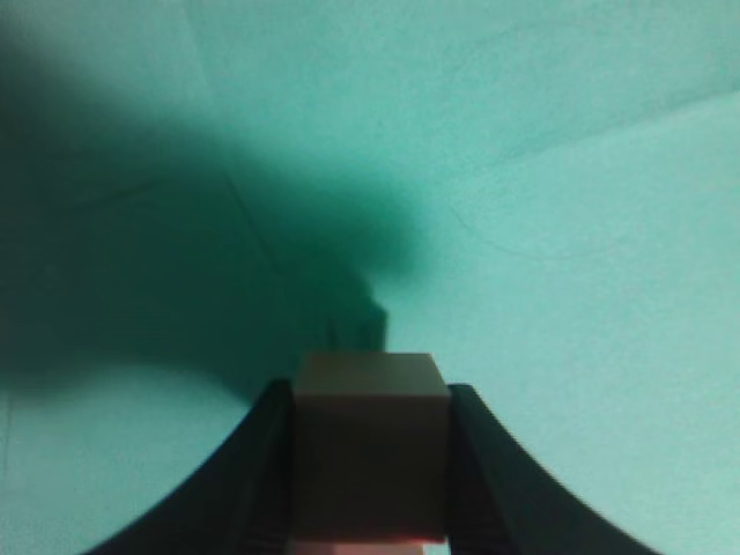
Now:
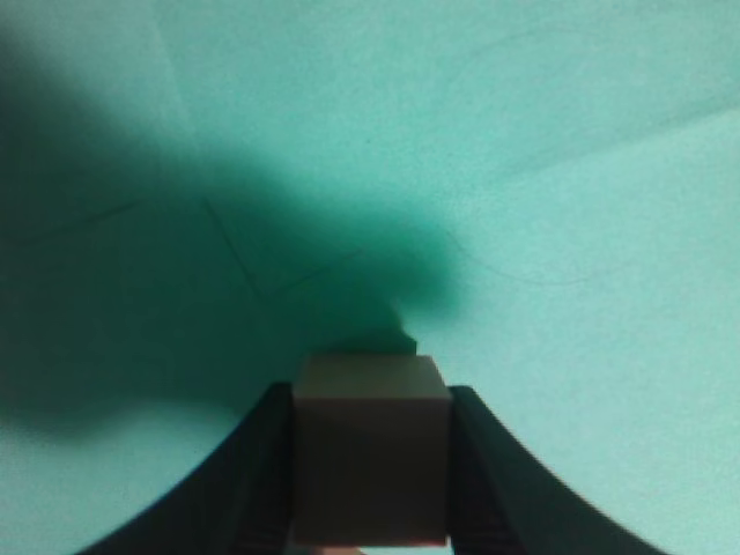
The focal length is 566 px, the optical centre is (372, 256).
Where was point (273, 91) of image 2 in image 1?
[292, 77]
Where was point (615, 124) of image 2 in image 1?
[610, 110]
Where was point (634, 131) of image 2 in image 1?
[627, 116]
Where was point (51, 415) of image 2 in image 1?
[81, 379]
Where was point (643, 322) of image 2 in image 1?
[635, 295]
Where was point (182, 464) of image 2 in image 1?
[203, 426]
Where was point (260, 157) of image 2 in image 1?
[279, 138]
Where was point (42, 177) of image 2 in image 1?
[76, 155]
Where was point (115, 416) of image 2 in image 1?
[141, 380]
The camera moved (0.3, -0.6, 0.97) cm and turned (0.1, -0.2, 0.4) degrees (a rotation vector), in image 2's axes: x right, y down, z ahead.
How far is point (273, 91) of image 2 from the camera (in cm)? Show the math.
Same point in image 1: (292, 77)
Lens distortion: small
With the camera's turn undone = (292, 77) rotated by (-0.1, 0.2, -0.4) degrees = (293, 79)
Shift in x = 293 - 273 = 20 px
Pixels from centre = 293 - 372 = -79 px
Depth = (focal length × move right - pixels from centre × move ahead) / shift = (566 × 0.3 - (-79) × 0.97) / 20 = (169.8 - (-76.63)) / 20 = 246.43 / 20 = 12.3 cm
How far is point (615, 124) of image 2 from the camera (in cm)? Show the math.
Same point in image 1: (610, 110)
Lens distortion: small
With the camera's turn undone = (610, 110) rotated by (-0.1, 0.2, -0.4) degrees = (611, 109)
Shift in y = 109 - 124 = -15 px
Pixels from centre = 109 - 256 = -147 px
Depth = (focal length × move down - pixels from centre × move ahead) / shift = (566 × (-0.6) - (-147) × 0.97) / (-15) = (-339.6 - (-142.59)) / (-15) = -197.01 / (-15) = 13.1 cm
